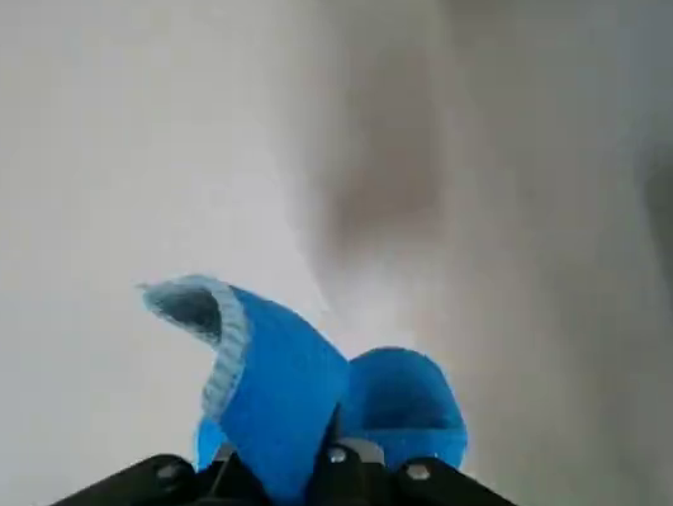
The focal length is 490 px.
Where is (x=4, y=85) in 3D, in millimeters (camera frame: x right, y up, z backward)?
(-260, 131, -382)

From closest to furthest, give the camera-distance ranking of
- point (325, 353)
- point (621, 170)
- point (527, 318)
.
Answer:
point (325, 353) → point (621, 170) → point (527, 318)

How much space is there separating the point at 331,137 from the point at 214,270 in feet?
0.49

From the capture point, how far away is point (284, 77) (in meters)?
0.38

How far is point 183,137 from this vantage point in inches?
15.35

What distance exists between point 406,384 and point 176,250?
0.29m

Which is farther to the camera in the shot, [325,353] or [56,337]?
[56,337]

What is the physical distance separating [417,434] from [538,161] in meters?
0.29

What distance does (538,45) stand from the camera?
36.2 centimetres

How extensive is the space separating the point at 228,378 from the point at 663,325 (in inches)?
17.66

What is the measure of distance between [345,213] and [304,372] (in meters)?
0.29

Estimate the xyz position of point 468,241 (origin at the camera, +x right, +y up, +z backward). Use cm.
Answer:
(10.9, 0.9, -40.8)

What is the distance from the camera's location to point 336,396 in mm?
126

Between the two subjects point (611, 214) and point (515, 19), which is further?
point (611, 214)

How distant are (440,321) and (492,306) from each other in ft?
0.15

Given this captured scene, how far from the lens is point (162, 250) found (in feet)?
1.37

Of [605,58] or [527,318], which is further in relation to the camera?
[527,318]

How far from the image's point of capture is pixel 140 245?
0.42 m

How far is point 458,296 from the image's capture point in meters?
0.42

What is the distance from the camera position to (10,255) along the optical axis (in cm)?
42.4

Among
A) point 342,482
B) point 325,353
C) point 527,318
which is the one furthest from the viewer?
point 527,318

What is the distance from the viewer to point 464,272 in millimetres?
416

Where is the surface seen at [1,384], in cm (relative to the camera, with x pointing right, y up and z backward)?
(-31.9, -12.6, -46.3)
